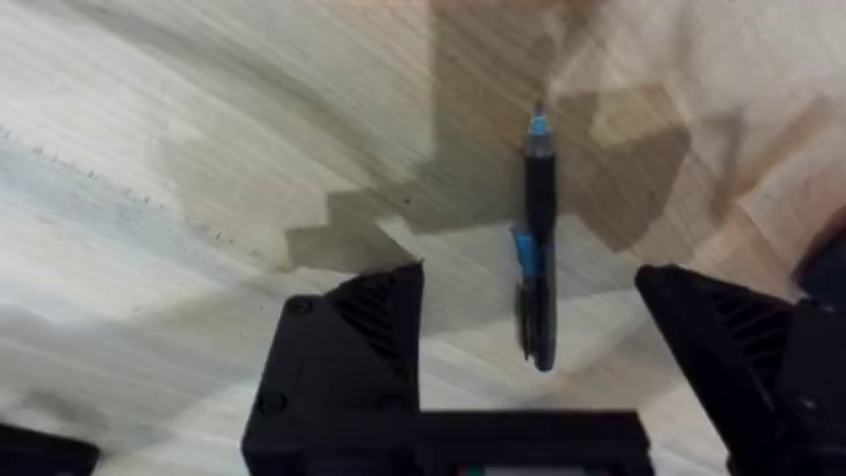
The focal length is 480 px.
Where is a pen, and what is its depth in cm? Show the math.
Location: (538, 238)
Opposite edges: (513, 237), (554, 237)
Size in the image = 554 - 513 = 41 px
Real size ≈ 1.6 cm
Depth = focal length · real size / size in the image = 480 · 1.6 / 41 = 18.7 cm
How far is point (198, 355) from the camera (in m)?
0.215
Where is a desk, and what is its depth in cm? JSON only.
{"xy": [160, 159], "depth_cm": 15.7}
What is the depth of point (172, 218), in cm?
17.1
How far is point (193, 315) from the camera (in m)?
0.200
